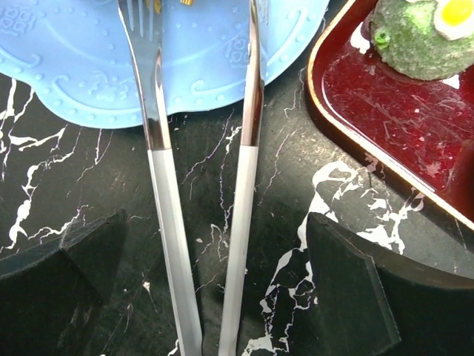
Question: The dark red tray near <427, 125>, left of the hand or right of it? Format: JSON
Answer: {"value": "right"}

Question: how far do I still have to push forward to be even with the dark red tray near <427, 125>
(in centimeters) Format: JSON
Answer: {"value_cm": 4.1}

